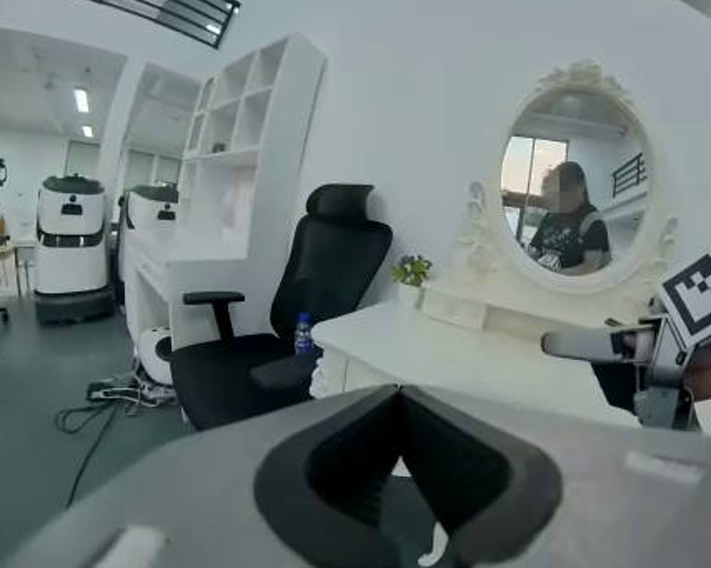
Prompt: The spot at pixel (560,259) nearer to the lens than the spot at pixel (382,165)? True or false?
Response: True

Prompt: The spot at pixel (233,230) nearer to the lens than the spot at pixel (400,90)? True or false?
Response: False

Prompt: The spot at pixel (248,305) nearer to the lens than the spot at pixel (210,212)? True or false?
Response: True

Prompt: I'm checking: the spot at pixel (308,415) further than 0.04 m from the camera? True or false?
Response: True

